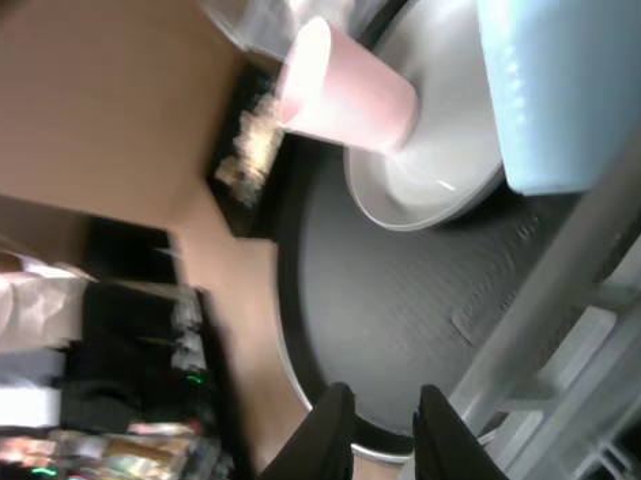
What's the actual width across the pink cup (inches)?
2.5

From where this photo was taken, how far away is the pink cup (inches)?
11.2

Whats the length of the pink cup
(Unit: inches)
4.1

